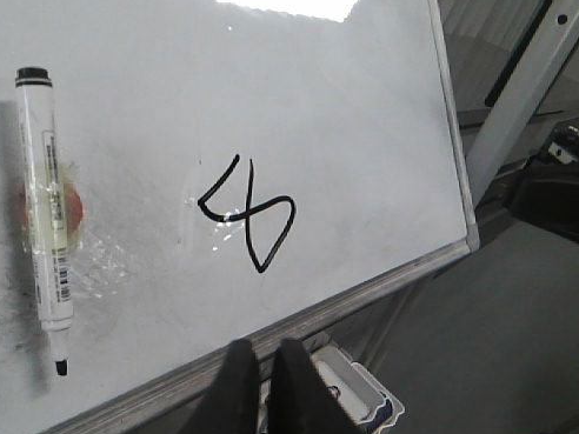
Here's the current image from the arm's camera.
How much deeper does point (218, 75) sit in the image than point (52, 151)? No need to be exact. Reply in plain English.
The gap is 12 cm.

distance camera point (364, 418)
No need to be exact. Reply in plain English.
Estimated at 61 cm.

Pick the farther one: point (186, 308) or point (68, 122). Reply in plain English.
The more distant is point (186, 308).

